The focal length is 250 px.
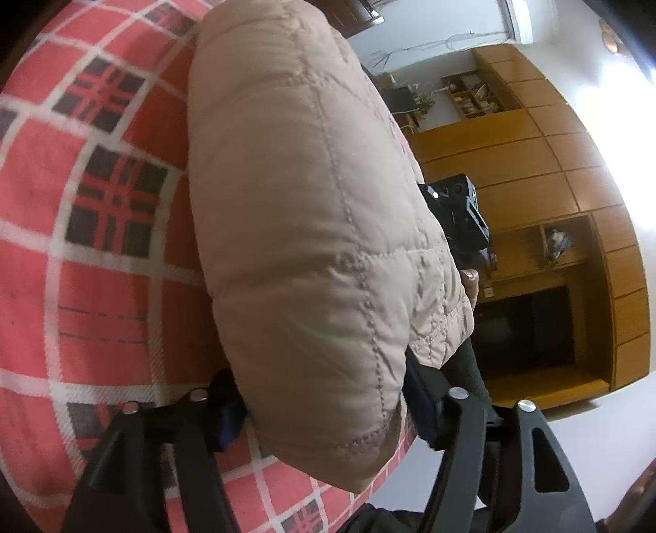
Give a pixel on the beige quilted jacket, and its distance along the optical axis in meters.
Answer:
(311,245), 0.071 meters

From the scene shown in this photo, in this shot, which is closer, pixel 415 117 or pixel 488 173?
pixel 488 173

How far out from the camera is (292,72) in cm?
6.7

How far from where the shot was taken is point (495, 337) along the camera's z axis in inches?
84.07

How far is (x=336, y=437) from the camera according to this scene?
76 mm

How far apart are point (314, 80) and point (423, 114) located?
11.666 ft

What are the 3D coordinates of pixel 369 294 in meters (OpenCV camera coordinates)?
(0.012, 0.005, 0.075)

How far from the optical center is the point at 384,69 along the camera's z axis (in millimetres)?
2272

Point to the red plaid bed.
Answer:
(81, 254)

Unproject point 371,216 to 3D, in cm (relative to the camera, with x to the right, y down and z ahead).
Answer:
(1.4, -1.9, 7.6)

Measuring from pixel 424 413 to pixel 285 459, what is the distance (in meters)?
0.061

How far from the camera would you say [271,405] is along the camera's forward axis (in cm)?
8.1

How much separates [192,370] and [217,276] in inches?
2.21

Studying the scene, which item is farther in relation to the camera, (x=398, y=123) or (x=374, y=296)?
(x=398, y=123)

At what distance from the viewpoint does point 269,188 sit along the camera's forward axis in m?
0.070

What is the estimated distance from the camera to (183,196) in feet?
0.357

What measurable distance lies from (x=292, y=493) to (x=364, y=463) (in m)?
0.109

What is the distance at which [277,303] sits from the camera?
0.236ft

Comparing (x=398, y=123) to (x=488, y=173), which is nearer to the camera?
(x=488, y=173)
